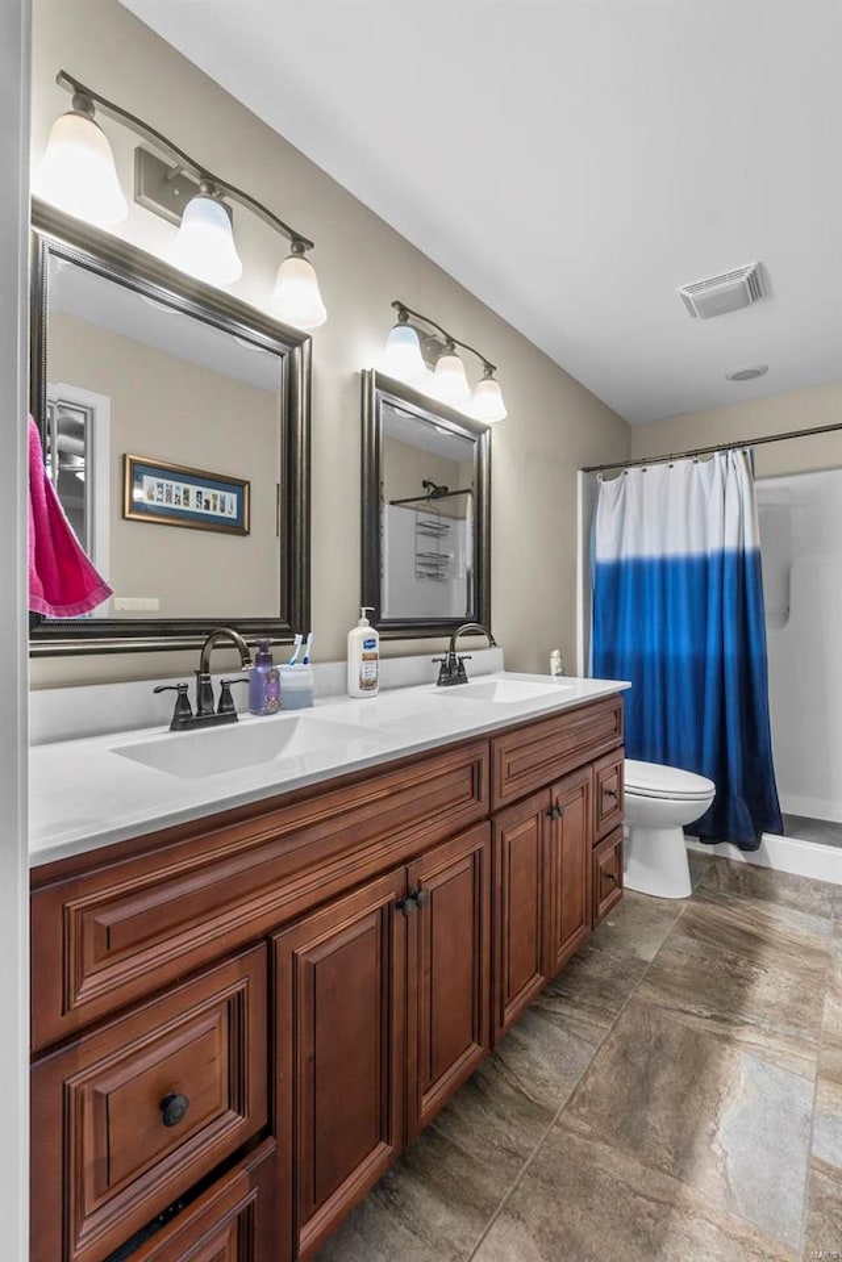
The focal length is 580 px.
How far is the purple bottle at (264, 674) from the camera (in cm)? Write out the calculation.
Opposite edges: (264, 642), (264, 716)
Real size ≈ 16.6 cm
Size in pixels = 716 - 642 = 74 px
Distance = focal length × real size / size in pixels = 580 × 16.6 / 74 = 130.1 cm
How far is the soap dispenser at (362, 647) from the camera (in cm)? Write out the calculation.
Opposite edges: (362, 607), (362, 697)
Real size ≈ 25.1 cm
Size in pixels = 697 - 607 = 90 px
Distance = focal length × real size / size in pixels = 580 × 25.1 / 90 = 161.8 cm
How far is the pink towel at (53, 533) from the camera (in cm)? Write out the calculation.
Opposite edges: (31, 416), (35, 615)
Real size ≈ 32.7 cm
Size in pixels = √((35 - 31)² + (615 - 416)²) = 199 px
Distance = focal length × real size / size in pixels = 580 × 32.7 / 199 = 95.3 cm
